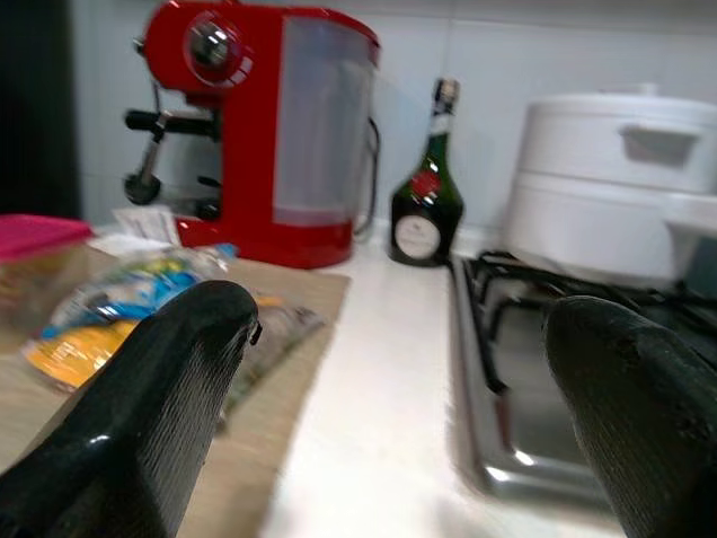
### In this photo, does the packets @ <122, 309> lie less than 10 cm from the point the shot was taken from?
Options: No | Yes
No

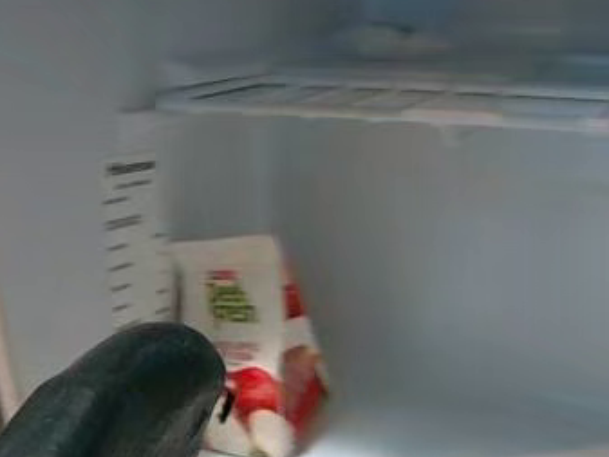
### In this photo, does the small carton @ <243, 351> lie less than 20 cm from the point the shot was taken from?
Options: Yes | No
No

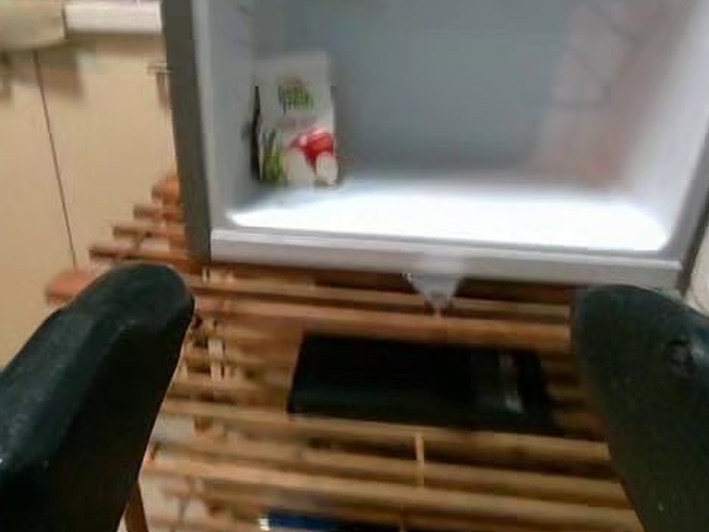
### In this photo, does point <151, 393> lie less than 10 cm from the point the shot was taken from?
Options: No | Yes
Yes

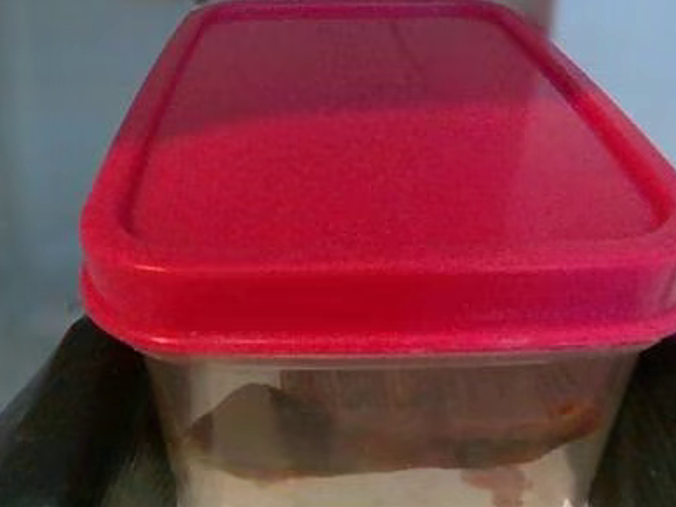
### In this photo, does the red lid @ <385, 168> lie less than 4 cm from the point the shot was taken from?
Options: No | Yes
No

